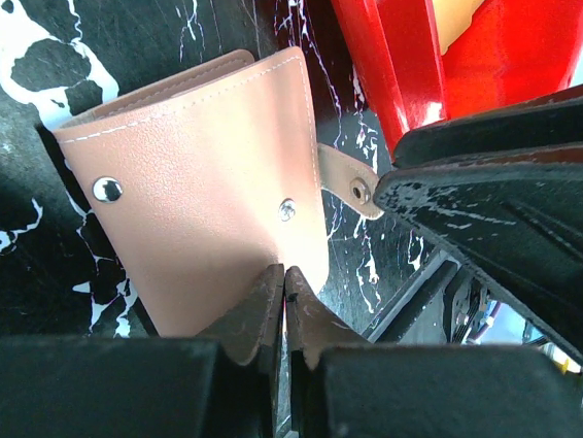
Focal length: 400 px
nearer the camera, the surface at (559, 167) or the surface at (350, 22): The surface at (559, 167).
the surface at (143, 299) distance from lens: 113 millimeters.
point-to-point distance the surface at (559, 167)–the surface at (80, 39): 119 millimeters.
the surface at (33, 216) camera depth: 98 millimeters.
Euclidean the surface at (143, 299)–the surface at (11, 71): 64 millimeters.
